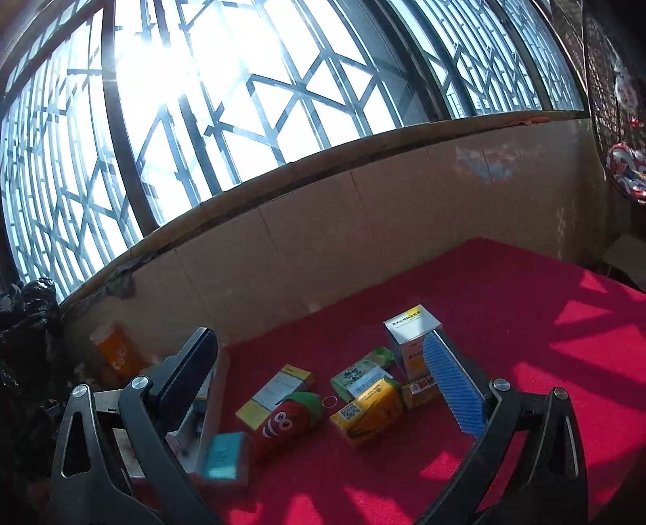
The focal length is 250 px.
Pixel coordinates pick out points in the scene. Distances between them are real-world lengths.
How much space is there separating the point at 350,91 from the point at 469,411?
0.832 metres

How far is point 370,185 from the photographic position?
0.494 m

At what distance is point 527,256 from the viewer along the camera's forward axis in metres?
0.361

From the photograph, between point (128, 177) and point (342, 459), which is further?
point (128, 177)

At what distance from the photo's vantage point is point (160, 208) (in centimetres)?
55.3

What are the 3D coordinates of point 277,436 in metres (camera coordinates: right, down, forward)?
(-0.048, 0.199, 0.234)

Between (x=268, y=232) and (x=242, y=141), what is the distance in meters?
0.348

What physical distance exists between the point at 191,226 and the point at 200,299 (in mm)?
159

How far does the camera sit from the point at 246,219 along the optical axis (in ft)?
1.539

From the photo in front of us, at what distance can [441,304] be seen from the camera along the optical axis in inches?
15.00

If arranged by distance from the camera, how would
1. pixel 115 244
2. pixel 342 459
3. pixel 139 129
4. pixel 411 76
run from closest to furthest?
1. pixel 342 459
2. pixel 139 129
3. pixel 411 76
4. pixel 115 244

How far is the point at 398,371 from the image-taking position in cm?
29.5

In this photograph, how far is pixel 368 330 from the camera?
15.89 inches

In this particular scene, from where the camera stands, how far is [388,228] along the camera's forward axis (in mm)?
520

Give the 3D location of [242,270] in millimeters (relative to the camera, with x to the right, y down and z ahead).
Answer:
(-157, 14, 491)

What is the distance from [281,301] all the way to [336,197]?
9.59 inches

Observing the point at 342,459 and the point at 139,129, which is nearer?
the point at 342,459
